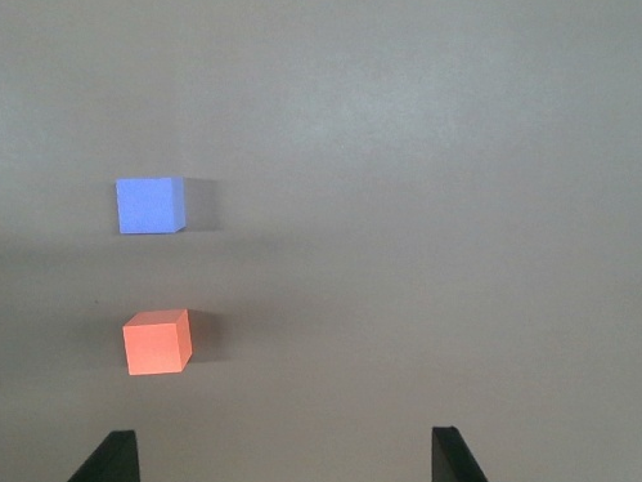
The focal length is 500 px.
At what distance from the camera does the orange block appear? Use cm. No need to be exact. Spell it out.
fifty-seven centimetres

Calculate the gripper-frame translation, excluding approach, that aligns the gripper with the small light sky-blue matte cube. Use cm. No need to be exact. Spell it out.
left seventeen centimetres, then up seven centimetres

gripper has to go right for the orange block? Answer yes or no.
no

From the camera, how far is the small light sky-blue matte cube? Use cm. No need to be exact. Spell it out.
fifty-four centimetres

